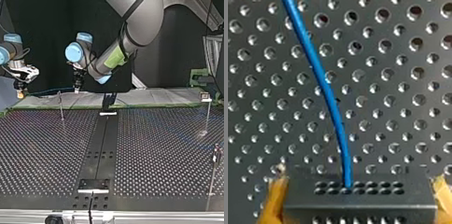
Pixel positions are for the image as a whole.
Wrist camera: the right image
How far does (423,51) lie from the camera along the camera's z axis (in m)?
0.28

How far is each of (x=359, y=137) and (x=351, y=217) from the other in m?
0.21

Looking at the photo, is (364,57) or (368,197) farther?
(364,57)

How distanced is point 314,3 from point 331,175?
17.2 centimetres

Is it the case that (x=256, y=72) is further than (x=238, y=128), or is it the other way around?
(x=238, y=128)

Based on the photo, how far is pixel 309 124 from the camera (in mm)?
323

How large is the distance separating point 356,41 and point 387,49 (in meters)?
0.02

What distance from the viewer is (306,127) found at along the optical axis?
323mm

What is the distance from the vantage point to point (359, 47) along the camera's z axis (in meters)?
0.29

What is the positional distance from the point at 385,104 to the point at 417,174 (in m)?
0.18

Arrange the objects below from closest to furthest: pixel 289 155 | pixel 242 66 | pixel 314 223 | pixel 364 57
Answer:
pixel 314 223 < pixel 364 57 < pixel 242 66 < pixel 289 155

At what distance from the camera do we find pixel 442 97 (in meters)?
0.29

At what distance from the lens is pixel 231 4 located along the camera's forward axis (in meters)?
0.29

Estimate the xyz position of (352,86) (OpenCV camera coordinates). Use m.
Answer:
(0.009, -0.018, 0.298)

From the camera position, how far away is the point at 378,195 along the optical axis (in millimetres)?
116

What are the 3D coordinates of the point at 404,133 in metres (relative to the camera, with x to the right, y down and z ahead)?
(0.048, 0.015, 0.309)

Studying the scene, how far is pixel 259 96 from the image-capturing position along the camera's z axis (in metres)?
0.32

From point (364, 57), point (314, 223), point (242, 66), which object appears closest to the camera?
point (314, 223)

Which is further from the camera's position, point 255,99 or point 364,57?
point 255,99

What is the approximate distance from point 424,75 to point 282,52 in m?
0.10

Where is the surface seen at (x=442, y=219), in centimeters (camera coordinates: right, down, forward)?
(2.8, 2.9, 11.4)

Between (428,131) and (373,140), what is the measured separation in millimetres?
41

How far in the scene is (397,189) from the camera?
0.12 m
